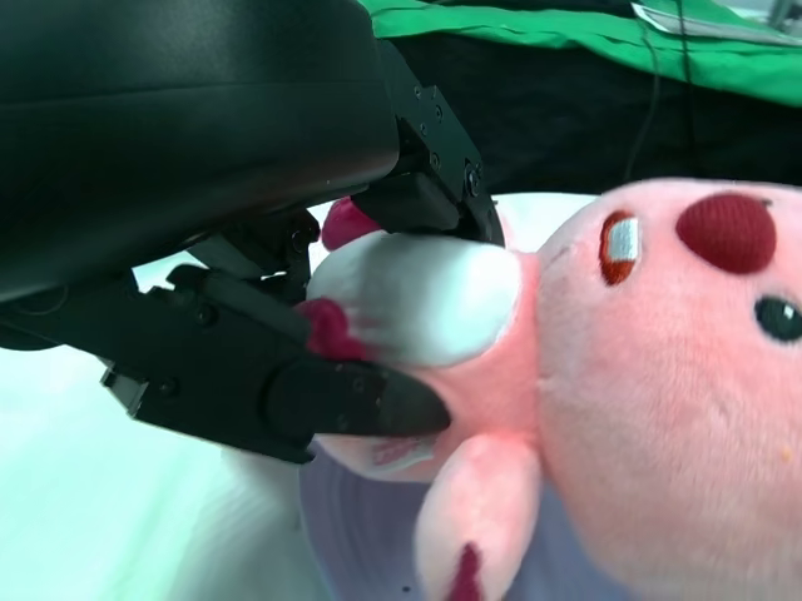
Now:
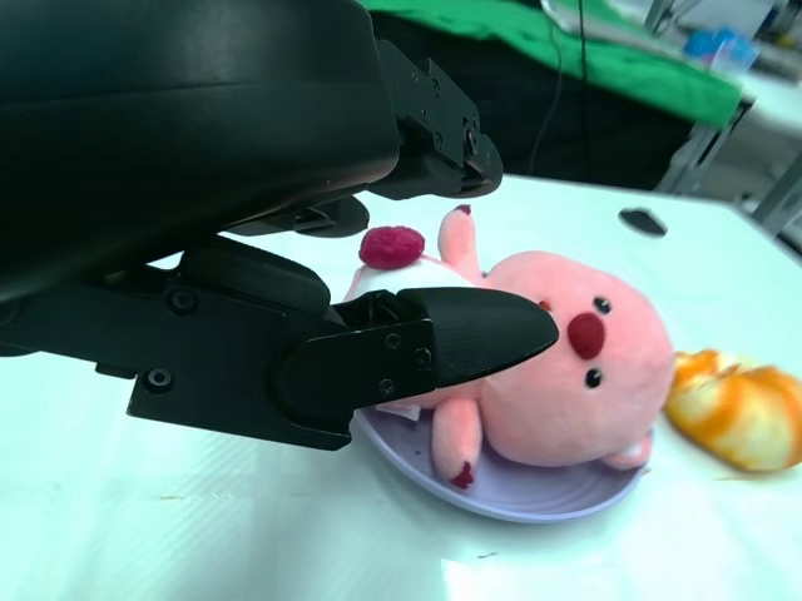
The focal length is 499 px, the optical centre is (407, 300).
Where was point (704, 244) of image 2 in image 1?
out of view
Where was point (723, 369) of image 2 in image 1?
out of view
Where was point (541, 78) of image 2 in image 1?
[633, 84]
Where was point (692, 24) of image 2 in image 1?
out of view
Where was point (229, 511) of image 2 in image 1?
out of view
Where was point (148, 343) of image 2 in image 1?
on the gripper
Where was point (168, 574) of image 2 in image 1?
out of view
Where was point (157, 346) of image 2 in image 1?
on the gripper
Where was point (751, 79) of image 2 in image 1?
out of view
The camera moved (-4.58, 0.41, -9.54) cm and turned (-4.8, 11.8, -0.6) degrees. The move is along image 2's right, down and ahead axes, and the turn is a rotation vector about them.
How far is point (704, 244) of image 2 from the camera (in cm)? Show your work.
In image 1: out of view, so can't triangulate
Estimated depth ~ 60.6 cm
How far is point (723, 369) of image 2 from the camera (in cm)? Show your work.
In image 1: out of view, so can't triangulate
Estimated depth ~ 37.1 cm
